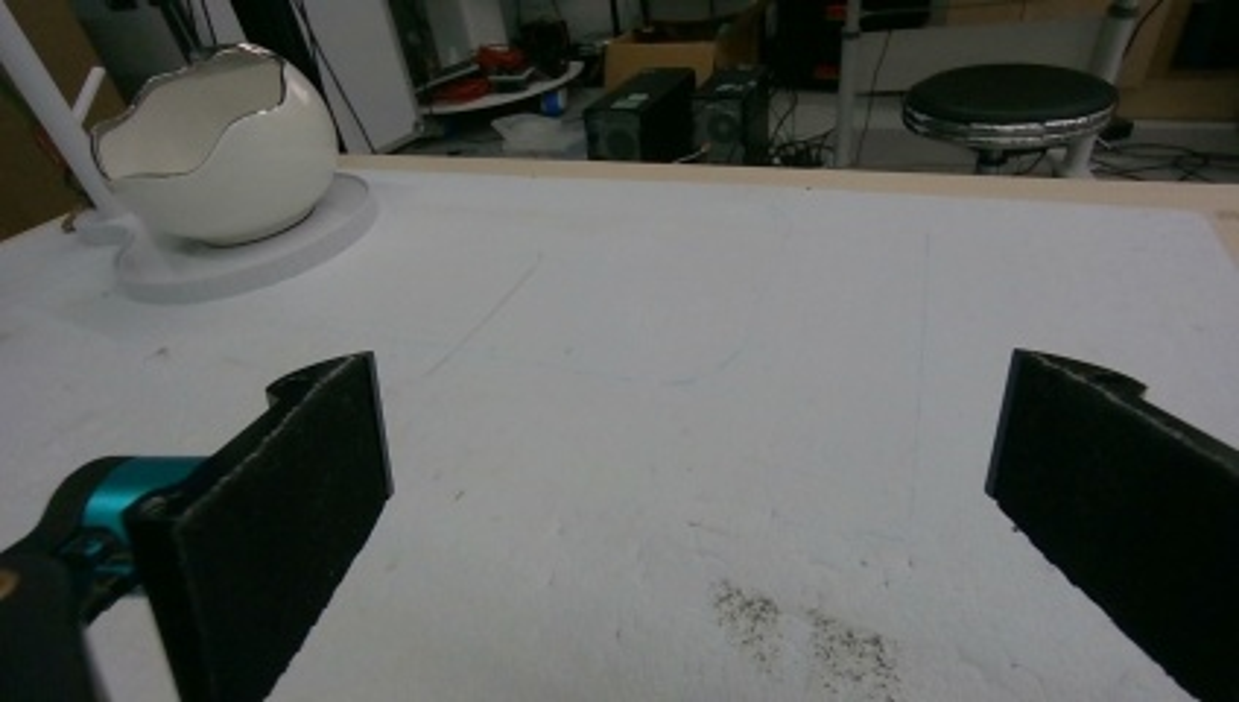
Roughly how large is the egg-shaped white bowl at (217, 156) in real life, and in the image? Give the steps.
Real size ≈ 12.6 cm
Edge pixels: (117, 196), (325, 109)
Apparent size = √((325 - 117)² + (196 - 109)²) = 225 px
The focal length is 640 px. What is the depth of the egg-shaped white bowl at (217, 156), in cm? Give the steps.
Depth = focal length · real size / apparent size = 640 · 12.6 / 225 = 35.8 cm
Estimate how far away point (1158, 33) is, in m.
2.081
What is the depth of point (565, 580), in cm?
19.6
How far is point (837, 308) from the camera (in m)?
0.294
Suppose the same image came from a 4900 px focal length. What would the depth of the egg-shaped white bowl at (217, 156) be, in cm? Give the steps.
Depth = focal length · real size / apparent size = 4900 · 12.6 / 225 = 274.4 cm
